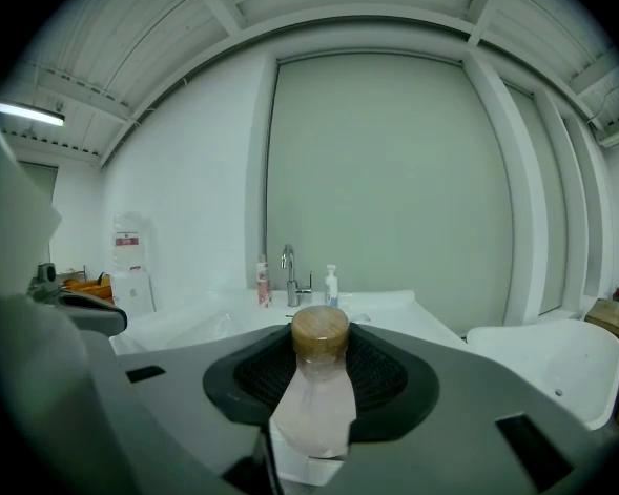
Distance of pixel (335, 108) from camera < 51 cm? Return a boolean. False
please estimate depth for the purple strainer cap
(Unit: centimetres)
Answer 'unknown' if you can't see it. unknown
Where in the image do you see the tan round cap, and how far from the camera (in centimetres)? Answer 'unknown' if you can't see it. (321, 331), 9.0 cm
